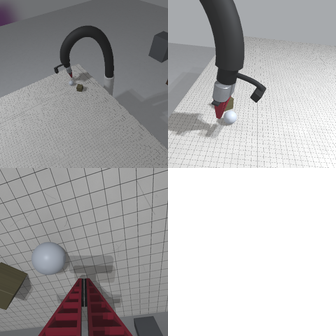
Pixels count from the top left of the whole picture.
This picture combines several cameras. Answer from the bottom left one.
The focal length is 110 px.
Do you know how far the fingertips are from the cube at pixel x=9, y=283?
1: 0.166 m
2: 0.110 m
2
